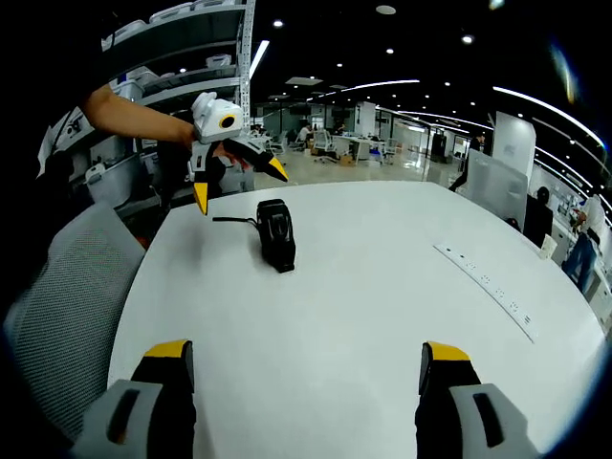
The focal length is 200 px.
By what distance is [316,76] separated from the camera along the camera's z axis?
12.863 feet

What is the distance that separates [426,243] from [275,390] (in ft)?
1.228

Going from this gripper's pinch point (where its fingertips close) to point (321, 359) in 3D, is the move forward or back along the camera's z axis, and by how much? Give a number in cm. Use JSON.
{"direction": "forward", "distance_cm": 5.6}

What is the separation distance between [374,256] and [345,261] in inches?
2.12

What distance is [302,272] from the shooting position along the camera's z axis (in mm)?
294

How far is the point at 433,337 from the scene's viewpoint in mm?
192

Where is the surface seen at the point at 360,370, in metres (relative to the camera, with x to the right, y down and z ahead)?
(0.053, 0.126, 0.169)

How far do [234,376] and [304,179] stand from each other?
3282 mm

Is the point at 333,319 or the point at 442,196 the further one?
the point at 442,196

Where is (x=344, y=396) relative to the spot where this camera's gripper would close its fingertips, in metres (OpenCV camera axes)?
(0.030, 0.079, 0.021)

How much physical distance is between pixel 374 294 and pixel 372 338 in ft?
0.229

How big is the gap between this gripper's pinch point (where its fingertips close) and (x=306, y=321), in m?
0.100

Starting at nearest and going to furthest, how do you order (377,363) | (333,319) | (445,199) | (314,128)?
(377,363), (333,319), (445,199), (314,128)

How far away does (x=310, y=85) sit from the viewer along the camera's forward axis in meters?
4.460

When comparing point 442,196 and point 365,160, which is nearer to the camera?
point 442,196

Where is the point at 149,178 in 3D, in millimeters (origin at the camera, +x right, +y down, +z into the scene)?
(-928, -388, 868)

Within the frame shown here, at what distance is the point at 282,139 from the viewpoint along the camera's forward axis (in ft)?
16.747

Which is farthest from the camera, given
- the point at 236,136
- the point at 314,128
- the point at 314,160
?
the point at 314,128

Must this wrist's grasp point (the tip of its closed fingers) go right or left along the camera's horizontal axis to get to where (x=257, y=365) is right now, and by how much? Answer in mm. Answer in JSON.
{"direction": "left", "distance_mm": 55}

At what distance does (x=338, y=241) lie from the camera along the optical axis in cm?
36.4

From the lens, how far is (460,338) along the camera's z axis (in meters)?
0.183

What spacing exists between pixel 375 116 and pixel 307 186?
5900mm

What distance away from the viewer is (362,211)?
477mm

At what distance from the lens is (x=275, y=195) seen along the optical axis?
56.2cm

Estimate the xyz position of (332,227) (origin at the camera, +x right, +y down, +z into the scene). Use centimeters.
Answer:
(4.9, -3.5, 40.9)

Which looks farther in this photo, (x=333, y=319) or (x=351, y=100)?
(x=351, y=100)

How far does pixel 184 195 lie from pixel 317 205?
789 millimetres
